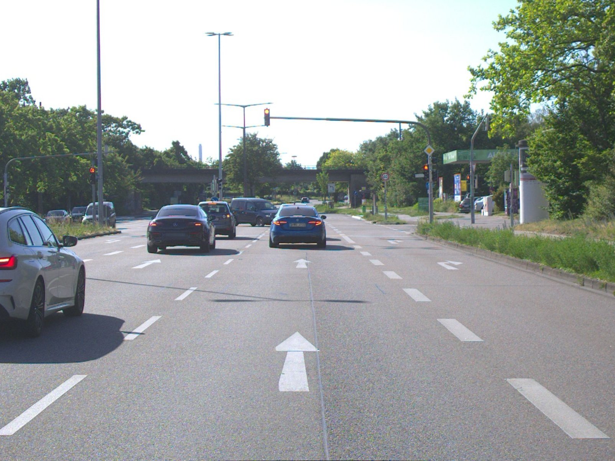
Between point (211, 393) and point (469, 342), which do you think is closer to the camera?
point (211, 393)

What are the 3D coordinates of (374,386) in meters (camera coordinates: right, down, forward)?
(0.56, 1.29, 10.99)

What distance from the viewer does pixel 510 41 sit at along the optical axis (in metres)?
52.9

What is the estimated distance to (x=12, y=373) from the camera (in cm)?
1150

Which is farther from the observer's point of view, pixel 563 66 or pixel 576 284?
pixel 563 66

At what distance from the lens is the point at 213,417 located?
365 inches

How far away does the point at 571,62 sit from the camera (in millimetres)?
51363

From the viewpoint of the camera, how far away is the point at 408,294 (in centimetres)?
2197

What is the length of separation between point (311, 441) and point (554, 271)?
21.1 meters

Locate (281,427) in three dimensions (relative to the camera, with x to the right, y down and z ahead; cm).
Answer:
(-17, 131, 887)

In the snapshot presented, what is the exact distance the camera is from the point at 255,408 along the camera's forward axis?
31.9 feet

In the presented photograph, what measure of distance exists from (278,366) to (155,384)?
168 centimetres

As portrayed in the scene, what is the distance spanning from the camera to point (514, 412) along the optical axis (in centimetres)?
968

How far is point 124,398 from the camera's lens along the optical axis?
999 cm

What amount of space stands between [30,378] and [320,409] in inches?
114

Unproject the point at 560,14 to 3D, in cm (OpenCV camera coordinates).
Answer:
(897, -762, 4665)

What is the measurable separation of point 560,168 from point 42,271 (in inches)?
1682

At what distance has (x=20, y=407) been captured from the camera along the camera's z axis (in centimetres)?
955

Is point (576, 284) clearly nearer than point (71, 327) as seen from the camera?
No

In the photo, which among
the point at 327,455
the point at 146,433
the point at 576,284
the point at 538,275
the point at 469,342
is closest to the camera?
the point at 327,455

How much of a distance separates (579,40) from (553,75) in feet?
9.89

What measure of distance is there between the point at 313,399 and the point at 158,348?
3.88 metres

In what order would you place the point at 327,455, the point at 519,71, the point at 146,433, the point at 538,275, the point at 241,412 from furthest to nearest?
the point at 519,71, the point at 538,275, the point at 241,412, the point at 146,433, the point at 327,455
